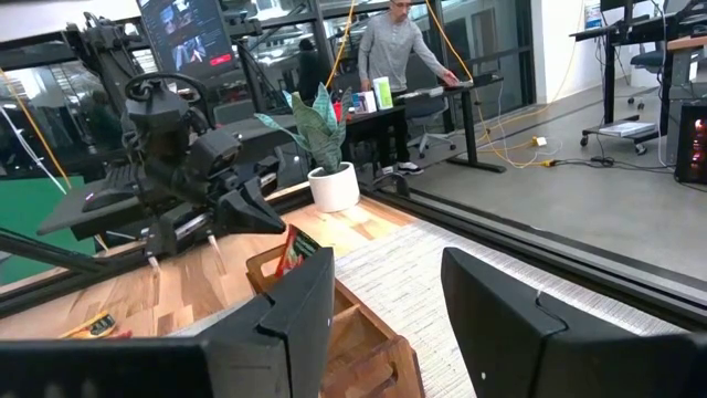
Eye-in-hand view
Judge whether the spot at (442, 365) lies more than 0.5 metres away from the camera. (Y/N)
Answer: N
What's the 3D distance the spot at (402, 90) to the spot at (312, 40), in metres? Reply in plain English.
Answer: roughly 1.32 metres
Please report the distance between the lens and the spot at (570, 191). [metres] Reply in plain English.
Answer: The depth is 2.44 metres.
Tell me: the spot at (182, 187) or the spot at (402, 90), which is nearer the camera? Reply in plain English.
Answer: The nearer one is the spot at (182, 187).
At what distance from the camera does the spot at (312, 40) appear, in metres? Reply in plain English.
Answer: That's 3.57 metres.
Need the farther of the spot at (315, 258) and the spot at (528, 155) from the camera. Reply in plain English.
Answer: It would be the spot at (528, 155).
